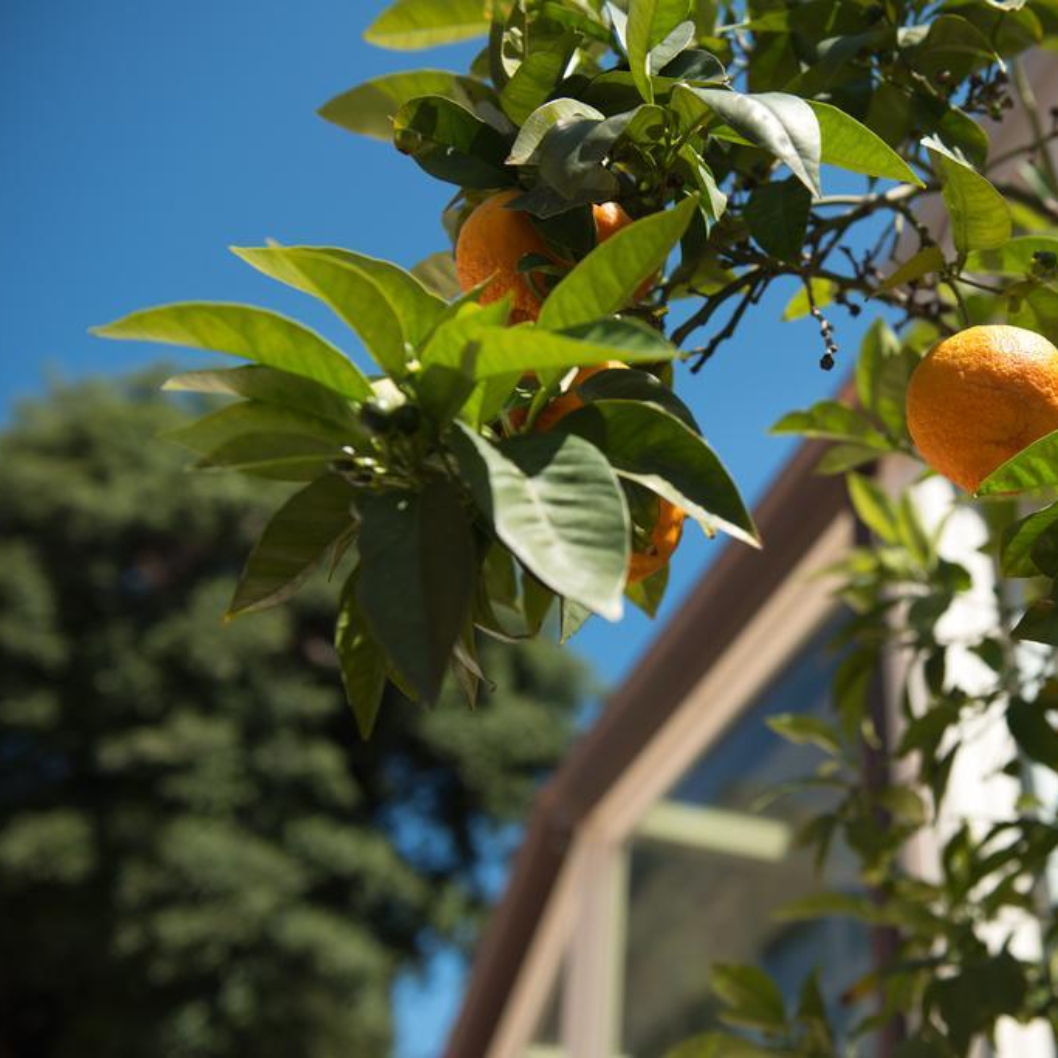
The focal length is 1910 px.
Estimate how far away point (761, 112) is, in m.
0.78
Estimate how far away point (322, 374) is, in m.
0.74
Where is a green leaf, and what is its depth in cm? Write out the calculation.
Location: (245, 340)
Edges: (96, 327), (369, 381)
Apparent size = √((369 - 96)² + (381 - 327)²) = 278 px
Actual size ≈ 10.5 cm
Distance from the camera = focal length · actual size / apparent size = 1910 · 10.5 / 278 = 72.1 cm
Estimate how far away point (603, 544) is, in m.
0.67
